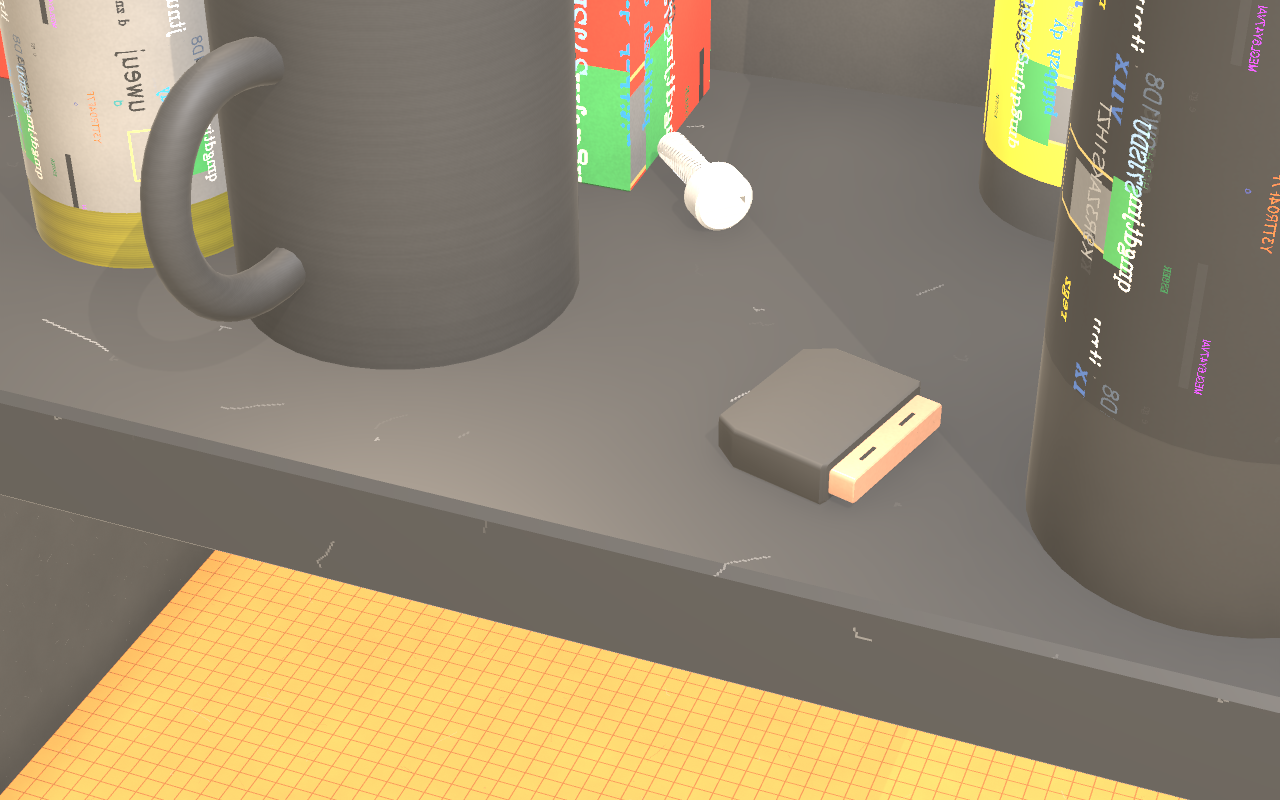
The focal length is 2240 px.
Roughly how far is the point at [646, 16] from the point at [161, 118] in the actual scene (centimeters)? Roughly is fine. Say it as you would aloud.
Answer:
Fourteen centimetres
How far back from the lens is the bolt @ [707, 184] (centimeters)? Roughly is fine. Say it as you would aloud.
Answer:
Fifty-three centimetres
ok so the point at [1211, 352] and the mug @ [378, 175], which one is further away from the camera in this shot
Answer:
The mug @ [378, 175]
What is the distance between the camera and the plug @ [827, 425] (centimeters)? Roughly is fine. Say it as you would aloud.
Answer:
Forty-five centimetres
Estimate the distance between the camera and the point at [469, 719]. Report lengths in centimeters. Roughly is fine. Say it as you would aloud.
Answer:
One hundred forty-six centimetres
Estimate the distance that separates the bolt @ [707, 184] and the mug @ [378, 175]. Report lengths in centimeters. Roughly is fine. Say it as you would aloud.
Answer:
Ten centimetres
